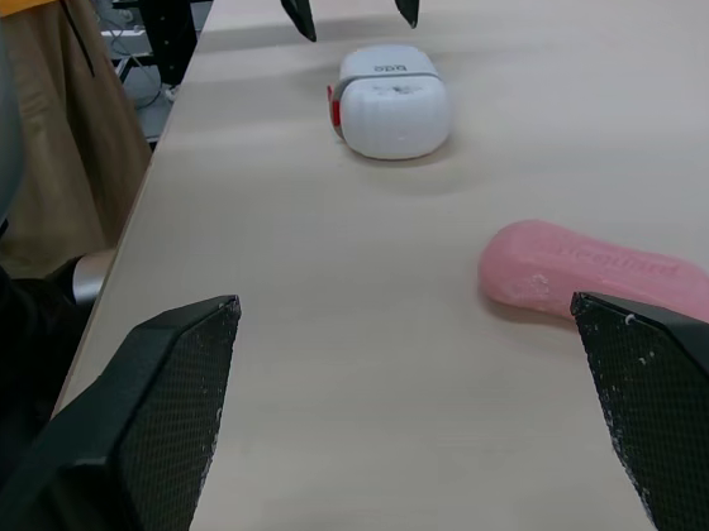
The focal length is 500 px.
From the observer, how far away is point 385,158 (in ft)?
0.952

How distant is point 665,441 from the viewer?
7.2 cm

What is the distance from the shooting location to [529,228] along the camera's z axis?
0.659 feet

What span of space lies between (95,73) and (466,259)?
76.6cm

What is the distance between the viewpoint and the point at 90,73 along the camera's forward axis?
759 millimetres

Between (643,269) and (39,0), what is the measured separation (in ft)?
2.652

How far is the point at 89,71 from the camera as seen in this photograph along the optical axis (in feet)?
2.482

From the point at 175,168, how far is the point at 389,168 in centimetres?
12.8

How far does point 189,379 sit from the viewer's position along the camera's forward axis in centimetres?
7.4

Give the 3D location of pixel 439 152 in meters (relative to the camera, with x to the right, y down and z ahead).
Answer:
(0.051, -0.068, 0.298)

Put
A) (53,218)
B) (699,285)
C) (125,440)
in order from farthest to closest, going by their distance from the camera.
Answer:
(53,218), (699,285), (125,440)

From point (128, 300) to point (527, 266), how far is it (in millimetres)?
171

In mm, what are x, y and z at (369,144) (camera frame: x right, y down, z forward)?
(8, -69, 283)

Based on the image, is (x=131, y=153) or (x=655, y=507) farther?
(x=131, y=153)

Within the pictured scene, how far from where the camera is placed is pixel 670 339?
71 mm

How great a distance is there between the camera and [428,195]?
10.44 inches

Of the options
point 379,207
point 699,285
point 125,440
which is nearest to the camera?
point 125,440

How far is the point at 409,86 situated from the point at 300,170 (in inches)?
3.04

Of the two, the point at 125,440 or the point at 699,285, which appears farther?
the point at 699,285

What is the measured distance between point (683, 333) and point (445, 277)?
0.144 metres

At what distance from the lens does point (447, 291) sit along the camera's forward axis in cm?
20.9

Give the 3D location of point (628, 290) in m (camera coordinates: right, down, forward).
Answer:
(0.099, 0.009, 0.176)

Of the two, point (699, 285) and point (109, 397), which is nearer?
point (109, 397)
